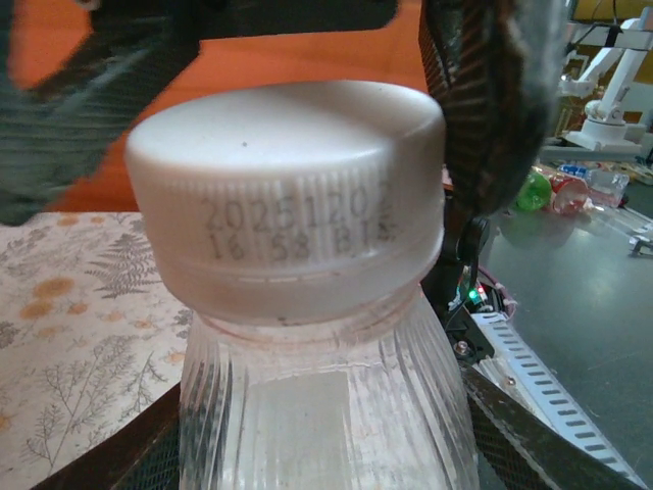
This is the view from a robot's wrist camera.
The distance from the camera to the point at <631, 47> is 68 centimetres.
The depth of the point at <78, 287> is 45 centimetres.
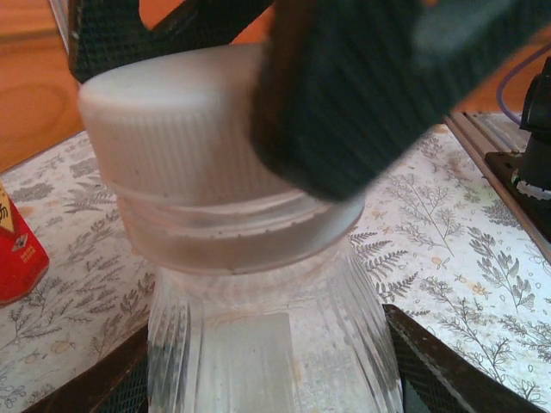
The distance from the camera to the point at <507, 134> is 54 centimetres.
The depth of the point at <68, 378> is 23 centimetres.
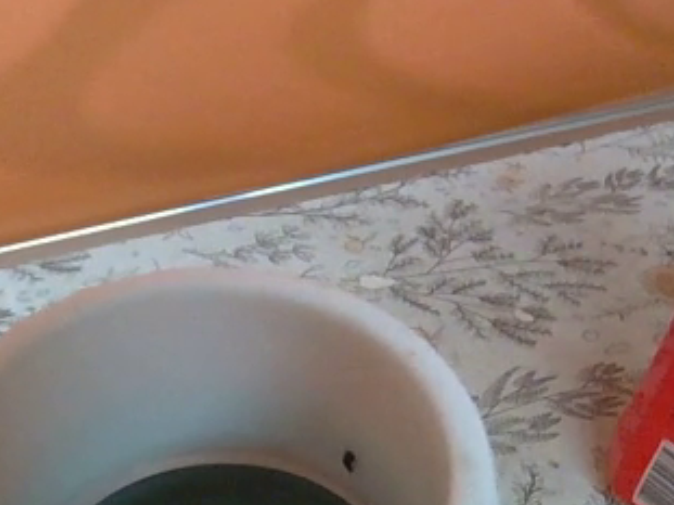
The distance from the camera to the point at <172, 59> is 42 centimetres.
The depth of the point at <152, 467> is 8 centimetres.
